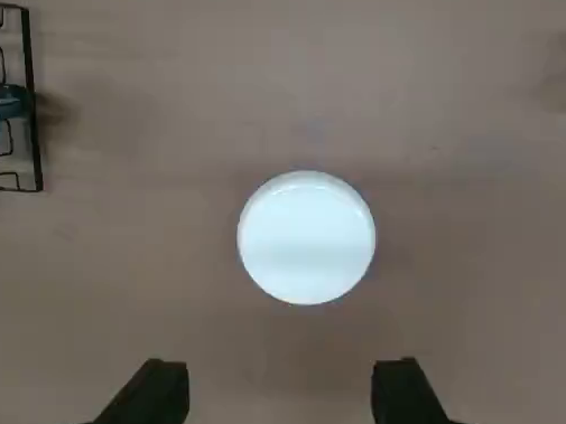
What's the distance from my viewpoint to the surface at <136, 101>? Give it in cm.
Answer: ~56.2 centimetres
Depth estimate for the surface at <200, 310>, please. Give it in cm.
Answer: ~61.7 centimetres
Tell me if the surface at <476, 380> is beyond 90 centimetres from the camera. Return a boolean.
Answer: False
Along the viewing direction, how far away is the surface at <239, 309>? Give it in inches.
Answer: ~24.0 inches
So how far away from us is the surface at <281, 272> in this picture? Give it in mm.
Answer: ~563 millimetres
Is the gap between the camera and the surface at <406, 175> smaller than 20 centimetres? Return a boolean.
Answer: False
